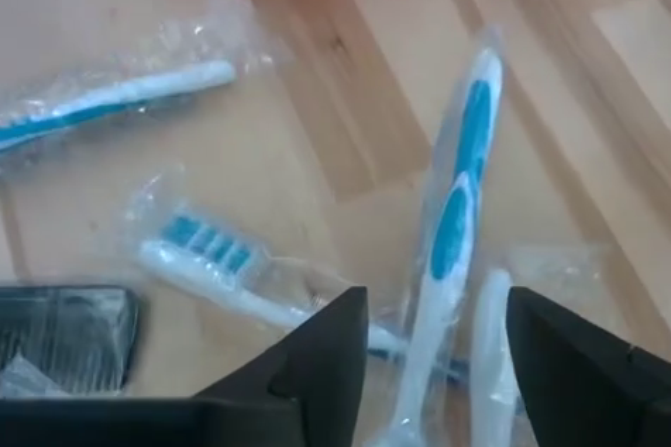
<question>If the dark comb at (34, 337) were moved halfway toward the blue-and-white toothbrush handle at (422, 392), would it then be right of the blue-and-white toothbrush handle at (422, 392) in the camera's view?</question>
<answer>No</answer>
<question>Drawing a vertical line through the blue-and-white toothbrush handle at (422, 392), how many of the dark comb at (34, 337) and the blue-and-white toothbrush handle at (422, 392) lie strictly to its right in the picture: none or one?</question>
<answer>None</answer>
